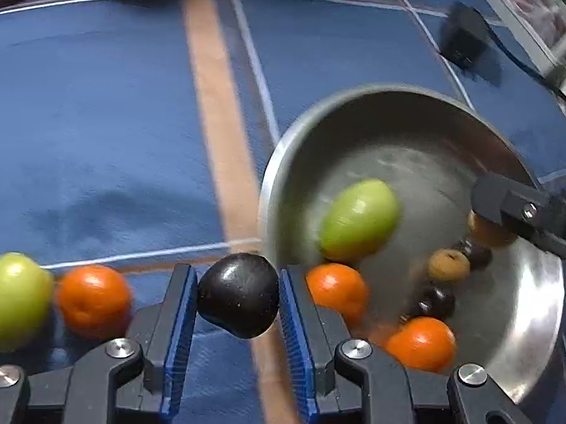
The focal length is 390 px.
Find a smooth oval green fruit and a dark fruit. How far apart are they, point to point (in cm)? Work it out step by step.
Smooth oval green fruit: at (365, 213), depth ~ 19.7 cm
Dark fruit: at (238, 290), depth ~ 11.4 cm
Gap across the image ~ 7.0 cm
Depth gap = 19.7 - 11.4 = 8.3 cm
Straight-line distance = sqrt(gap across the image**2 + depth gap**2) = sqrt(7.0**2 + 8.3**2) = 10.9 cm
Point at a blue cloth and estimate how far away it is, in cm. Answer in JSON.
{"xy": [42, 128], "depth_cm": 22.8}
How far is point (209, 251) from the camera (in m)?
0.207
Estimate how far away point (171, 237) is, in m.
0.208
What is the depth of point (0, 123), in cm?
22.5
